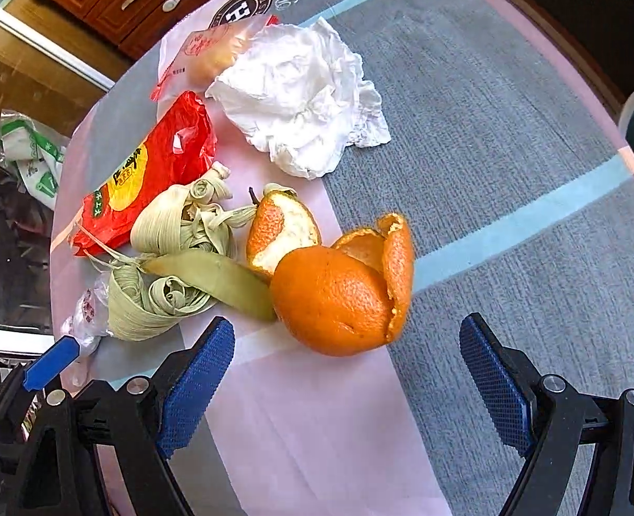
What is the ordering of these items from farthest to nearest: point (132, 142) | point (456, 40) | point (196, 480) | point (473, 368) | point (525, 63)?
point (132, 142) → point (196, 480) → point (456, 40) → point (525, 63) → point (473, 368)

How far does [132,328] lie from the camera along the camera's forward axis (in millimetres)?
170

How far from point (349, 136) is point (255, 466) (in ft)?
0.67

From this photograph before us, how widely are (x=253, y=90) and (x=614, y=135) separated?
204 millimetres

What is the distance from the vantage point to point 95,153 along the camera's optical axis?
0.32 meters

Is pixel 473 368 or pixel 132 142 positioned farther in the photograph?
pixel 132 142

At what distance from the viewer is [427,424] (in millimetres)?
133

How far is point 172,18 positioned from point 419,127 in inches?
51.43

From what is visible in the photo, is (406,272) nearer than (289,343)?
Yes

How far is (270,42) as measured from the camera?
0.16 m

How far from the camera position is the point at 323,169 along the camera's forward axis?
16.5cm

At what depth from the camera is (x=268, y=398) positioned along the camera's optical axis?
6.72 inches

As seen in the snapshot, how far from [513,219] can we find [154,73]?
37.6 centimetres

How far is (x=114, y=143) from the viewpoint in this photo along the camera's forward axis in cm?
30.1

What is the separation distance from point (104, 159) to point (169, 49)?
0.487ft

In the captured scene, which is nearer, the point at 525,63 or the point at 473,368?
the point at 473,368

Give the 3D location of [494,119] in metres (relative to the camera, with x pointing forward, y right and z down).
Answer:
(0.138, 0.093, -0.072)

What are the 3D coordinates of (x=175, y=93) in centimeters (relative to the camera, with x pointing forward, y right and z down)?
(22.9, -12.4, -13.6)

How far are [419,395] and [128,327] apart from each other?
16.8 centimetres

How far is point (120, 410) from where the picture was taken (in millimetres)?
63

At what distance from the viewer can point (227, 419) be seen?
180 millimetres

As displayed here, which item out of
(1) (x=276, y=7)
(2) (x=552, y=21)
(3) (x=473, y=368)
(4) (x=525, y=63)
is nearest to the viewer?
(3) (x=473, y=368)

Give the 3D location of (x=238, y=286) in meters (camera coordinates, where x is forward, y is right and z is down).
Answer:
(0.170, -0.043, 0.016)
